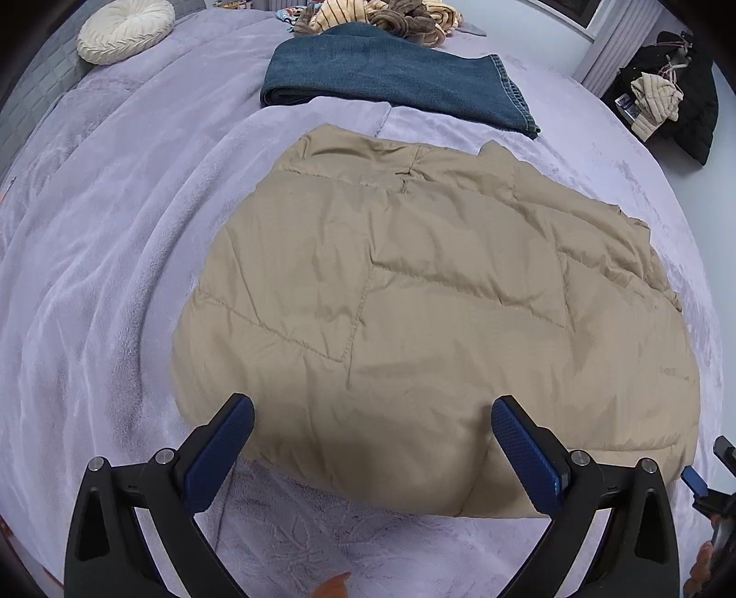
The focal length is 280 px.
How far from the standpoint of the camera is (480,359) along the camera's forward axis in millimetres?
136

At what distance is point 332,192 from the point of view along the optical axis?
0.185 meters

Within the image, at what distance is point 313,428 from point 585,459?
0.406ft

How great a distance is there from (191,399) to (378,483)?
11.6 centimetres

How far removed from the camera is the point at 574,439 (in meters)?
0.114

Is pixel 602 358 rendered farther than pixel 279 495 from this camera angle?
No

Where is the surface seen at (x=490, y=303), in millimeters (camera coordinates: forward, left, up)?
(147, -68, 6)

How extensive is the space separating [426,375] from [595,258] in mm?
159

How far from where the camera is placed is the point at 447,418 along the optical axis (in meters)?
0.127

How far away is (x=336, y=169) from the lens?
20.0 cm

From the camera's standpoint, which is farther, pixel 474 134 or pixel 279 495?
pixel 474 134

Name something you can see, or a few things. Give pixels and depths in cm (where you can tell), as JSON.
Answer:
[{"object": "tan quilted puffer jacket", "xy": [437, 313], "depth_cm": 14.8}, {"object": "lilac bed cover", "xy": [115, 257]}, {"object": "round cream cushion", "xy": [123, 30]}]

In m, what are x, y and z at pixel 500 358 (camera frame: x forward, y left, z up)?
(0.134, -0.068, -0.023)

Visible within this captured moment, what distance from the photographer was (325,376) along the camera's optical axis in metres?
0.147

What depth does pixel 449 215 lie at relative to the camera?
167 mm

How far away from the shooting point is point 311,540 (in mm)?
153

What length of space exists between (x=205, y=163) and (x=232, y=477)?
0.279m

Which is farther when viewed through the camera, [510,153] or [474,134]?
[474,134]
